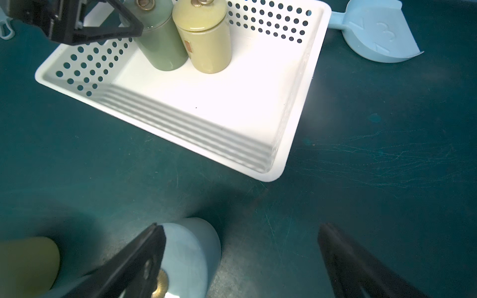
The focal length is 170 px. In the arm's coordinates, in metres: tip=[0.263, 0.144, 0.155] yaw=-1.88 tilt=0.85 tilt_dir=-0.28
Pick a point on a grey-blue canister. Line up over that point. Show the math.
Grey-blue canister: at (191, 247)
Spot straight below the gripper: (242, 225)
Offset right in the picture: about -0.045 m
Offset up in the picture: about -0.014 m
Picture right, in the arm's axes = (cos(yaw), sin(yaw)) = (cos(-1.88), sin(-1.88)) = (-0.304, -0.953)
Picture up, in the arm's axes = (-sin(yaw), cos(yaw)) = (0.953, -0.304)
Move = offset right * picture right + offset up * picture up = -0.045 * (-0.304, -0.953) + (-0.014) * (0.953, -0.304) = (0.000, 0.047) m
Target = tip + move = (0.263, 0.144) + (0.000, 0.047) = (0.263, 0.191) m
Length of the move = sqrt(0.000^2 + 0.047^2) = 0.047 m
Lined up already (within 0.02 m)? 0.047 >= 0.02, so no
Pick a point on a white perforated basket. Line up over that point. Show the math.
White perforated basket: at (206, 133)
Spot straight below the gripper: (242, 225)
Offset right in the picture: about -0.061 m
Offset up in the picture: about 0.128 m
Picture right, in the arm's axes = (cos(yaw), sin(yaw)) = (cos(-1.88), sin(-1.88)) = (-0.304, -0.953)
Picture up, in the arm's axes = (-sin(yaw), cos(yaw)) = (0.953, -0.304)
Move = offset right * picture right + offset up * picture up = -0.061 * (-0.304, -0.953) + 0.128 * (0.953, -0.304) = (0.141, 0.019) m
Target = tip + move = (0.263, 0.144) + (0.141, 0.019) = (0.404, 0.163) m
Length of the move = sqrt(0.141^2 + 0.019^2) = 0.142 m
Lined up already (within 0.02 m)? 0.142 >= 0.02, so no
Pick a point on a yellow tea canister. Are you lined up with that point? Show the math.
Yellow tea canister: at (204, 41)
Spot straight below the gripper: (242, 225)
Offset right in the picture: about -0.056 m
Offset up in the picture: about 0.231 m
Picture right, in the arm's axes = (cos(yaw), sin(yaw)) = (cos(-1.88), sin(-1.88)) = (-0.304, -0.953)
Picture up, in the arm's axes = (-sin(yaw), cos(yaw)) = (0.953, -0.304)
Move = offset right * picture right + offset up * picture up = -0.056 * (-0.304, -0.953) + 0.231 * (0.953, -0.304) = (0.237, -0.017) m
Target = tip + move = (0.263, 0.144) + (0.237, -0.017) = (0.500, 0.127) m
Length of the move = sqrt(0.237^2 + (-0.017)^2) = 0.238 m
Lined up (within 0.02 m)? 0.238 >= 0.02, so no
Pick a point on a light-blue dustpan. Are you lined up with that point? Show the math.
Light-blue dustpan: at (379, 33)
Spot straight below the gripper: (242, 225)
Offset right in the picture: about 0.265 m
Offset up in the picture: about 0.320 m
Picture right, in the arm's axes = (cos(yaw), sin(yaw)) = (cos(-1.88), sin(-1.88)) = (-0.304, -0.953)
Picture up, in the arm's axes = (-sin(yaw), cos(yaw)) = (0.953, -0.304)
Move = offset right * picture right + offset up * picture up = 0.265 * (-0.304, -0.953) + 0.320 * (0.953, -0.304) = (0.224, -0.350) m
Target = tip + move = (0.263, 0.144) + (0.224, -0.350) = (0.487, -0.206) m
Length of the move = sqrt(0.224^2 + (-0.350)^2) = 0.416 m
Lined up (within 0.02 m)? 0.416 >= 0.02, so no
